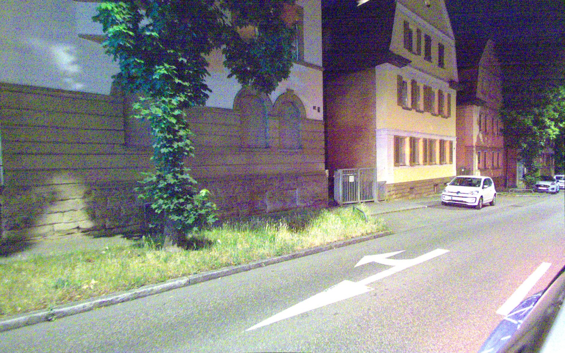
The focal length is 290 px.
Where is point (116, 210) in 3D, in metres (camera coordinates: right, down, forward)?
(-3.75, 0.83, 6.73)

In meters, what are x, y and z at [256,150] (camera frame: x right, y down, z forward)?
(-0.70, -0.70, 9.30)

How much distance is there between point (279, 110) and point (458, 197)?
951cm

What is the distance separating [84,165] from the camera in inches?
251

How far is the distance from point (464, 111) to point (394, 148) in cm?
1300

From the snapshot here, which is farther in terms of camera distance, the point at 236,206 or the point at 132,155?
the point at 236,206

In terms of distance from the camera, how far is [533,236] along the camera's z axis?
23.8ft

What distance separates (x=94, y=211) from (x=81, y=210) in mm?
241

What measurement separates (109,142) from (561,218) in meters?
14.3

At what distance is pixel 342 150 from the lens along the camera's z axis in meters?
16.8

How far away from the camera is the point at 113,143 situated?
6.77 meters

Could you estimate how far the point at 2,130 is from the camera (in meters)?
5.51

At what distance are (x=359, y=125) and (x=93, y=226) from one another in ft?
43.0

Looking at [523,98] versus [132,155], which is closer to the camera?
[132,155]

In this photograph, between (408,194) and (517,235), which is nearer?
(517,235)

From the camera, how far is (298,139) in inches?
424

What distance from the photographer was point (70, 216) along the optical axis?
6183 millimetres

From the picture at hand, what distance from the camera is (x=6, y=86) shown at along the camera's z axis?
5537 millimetres

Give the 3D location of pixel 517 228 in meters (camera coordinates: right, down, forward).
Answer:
(6.73, 1.50, 8.24)

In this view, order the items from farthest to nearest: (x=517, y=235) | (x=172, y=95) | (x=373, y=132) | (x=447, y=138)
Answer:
(x=447, y=138) → (x=373, y=132) → (x=517, y=235) → (x=172, y=95)

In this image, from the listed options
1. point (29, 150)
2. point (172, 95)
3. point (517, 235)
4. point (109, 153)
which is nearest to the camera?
point (172, 95)

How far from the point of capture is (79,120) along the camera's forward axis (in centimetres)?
630

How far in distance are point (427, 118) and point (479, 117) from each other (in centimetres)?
954
